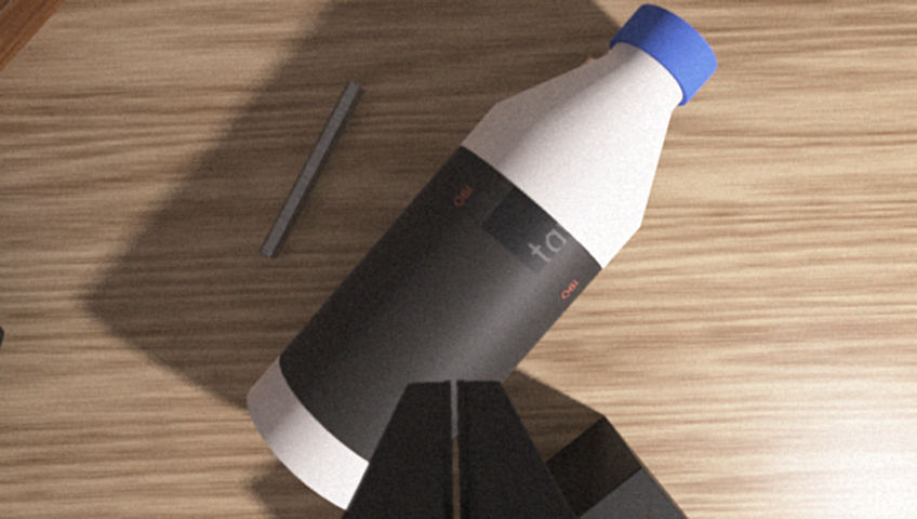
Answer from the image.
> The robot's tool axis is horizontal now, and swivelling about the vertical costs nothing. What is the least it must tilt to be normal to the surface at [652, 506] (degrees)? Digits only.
90
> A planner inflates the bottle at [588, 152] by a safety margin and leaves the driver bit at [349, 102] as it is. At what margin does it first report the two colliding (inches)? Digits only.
1.2
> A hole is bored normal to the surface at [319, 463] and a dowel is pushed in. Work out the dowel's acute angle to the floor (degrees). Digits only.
90
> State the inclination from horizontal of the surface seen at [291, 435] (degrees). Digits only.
21
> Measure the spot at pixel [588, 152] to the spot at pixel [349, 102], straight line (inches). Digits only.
3.6
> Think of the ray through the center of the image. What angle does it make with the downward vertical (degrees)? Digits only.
3
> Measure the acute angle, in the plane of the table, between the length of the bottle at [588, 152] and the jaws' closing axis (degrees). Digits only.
48
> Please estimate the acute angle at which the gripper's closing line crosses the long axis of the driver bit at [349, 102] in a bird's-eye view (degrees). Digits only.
60
